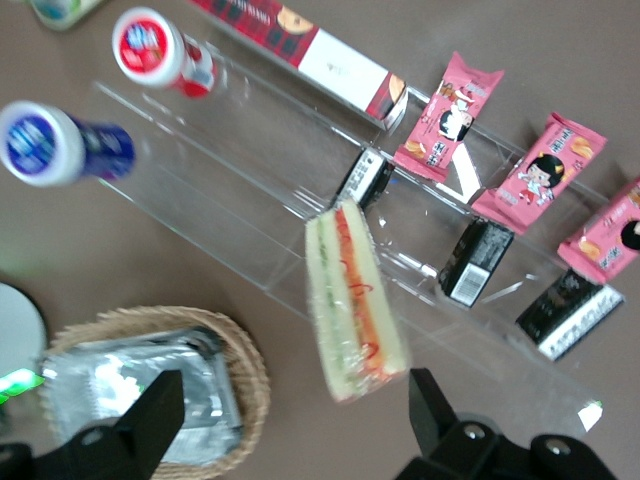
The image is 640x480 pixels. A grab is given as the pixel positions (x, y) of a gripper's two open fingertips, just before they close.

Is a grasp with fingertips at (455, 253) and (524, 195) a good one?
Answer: No

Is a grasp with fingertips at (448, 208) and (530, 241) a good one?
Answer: Yes

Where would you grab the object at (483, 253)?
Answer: [[435, 238], [505, 280]]

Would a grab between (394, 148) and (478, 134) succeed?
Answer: No

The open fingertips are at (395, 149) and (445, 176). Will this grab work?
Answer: No

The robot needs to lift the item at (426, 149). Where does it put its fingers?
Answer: [[414, 107], [474, 136]]

